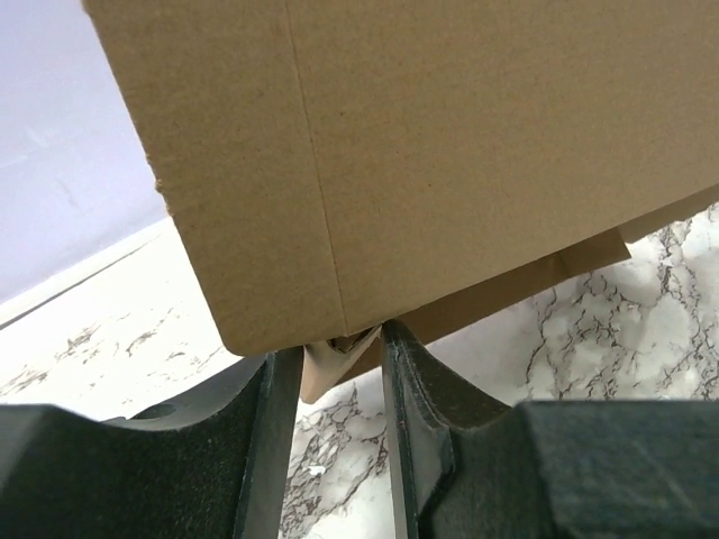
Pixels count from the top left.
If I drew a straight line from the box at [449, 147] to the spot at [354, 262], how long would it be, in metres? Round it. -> 0.03
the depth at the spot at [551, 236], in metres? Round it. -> 0.12
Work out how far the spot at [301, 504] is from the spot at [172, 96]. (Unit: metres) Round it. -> 0.21
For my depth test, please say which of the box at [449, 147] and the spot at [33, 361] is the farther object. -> spot at [33, 361]
